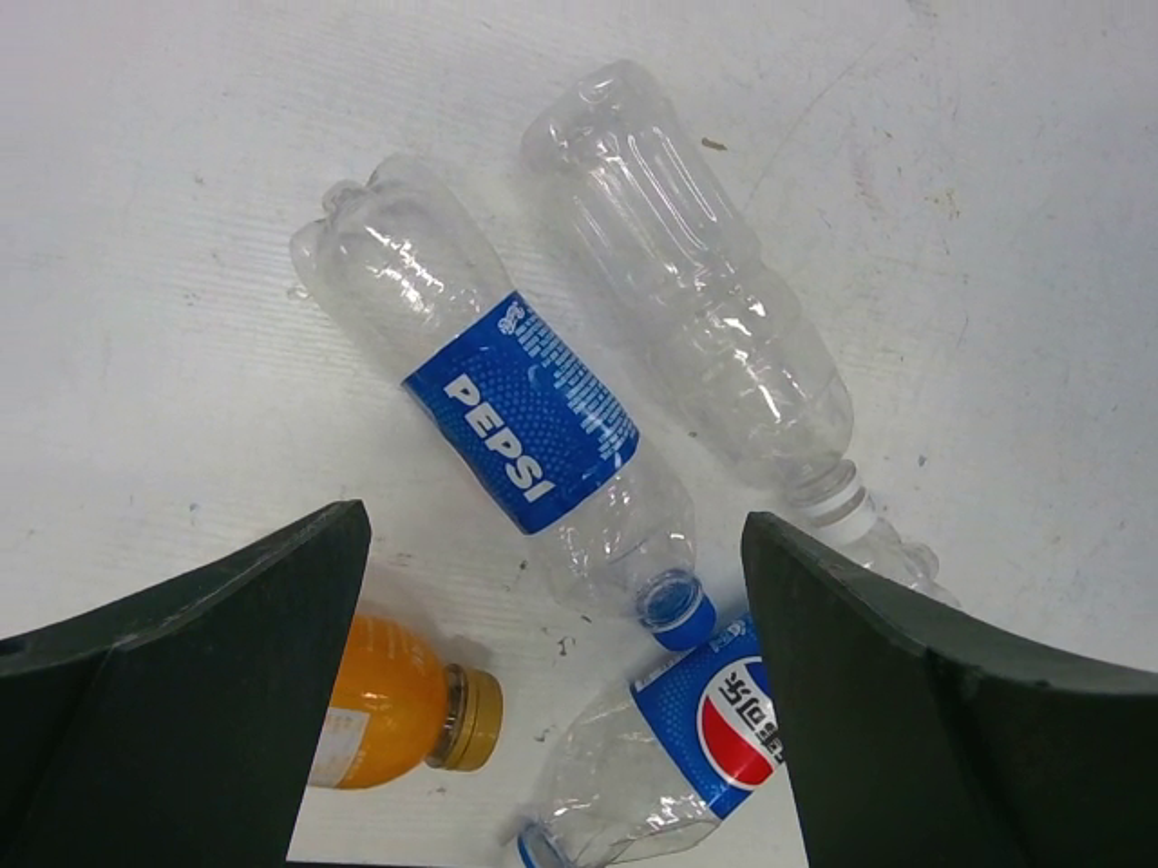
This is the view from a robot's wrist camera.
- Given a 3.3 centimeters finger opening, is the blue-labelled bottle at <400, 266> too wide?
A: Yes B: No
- A: Yes
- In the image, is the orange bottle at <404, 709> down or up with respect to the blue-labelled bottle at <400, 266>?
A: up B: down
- B: down
